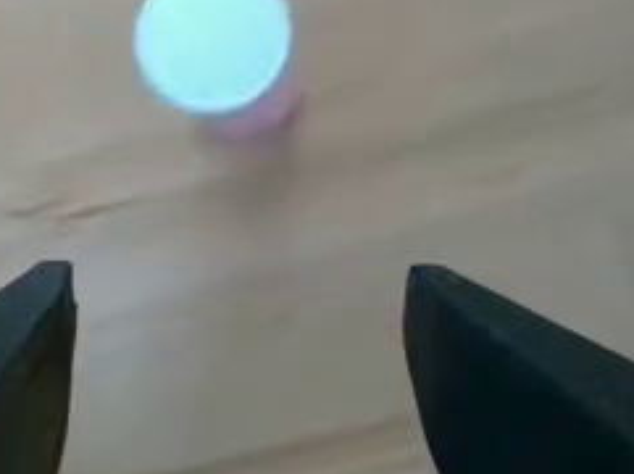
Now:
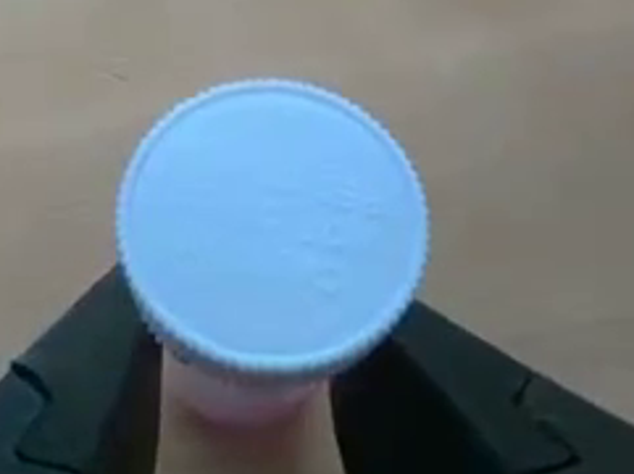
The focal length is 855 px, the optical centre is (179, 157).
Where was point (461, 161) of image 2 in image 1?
out of view
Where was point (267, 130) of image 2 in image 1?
out of view
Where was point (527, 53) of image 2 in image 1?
out of view
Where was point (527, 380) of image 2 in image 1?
on the gripper
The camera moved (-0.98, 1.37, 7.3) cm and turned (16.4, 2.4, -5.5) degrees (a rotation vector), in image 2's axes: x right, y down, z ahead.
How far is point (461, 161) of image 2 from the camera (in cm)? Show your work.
Same point in image 1: out of view, so can't triangulate
Depth by eye ≈ 13.6 cm
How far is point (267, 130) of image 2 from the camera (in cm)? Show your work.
Same point in image 1: out of view, so can't triangulate
Depth by eye ≈ 7.5 cm
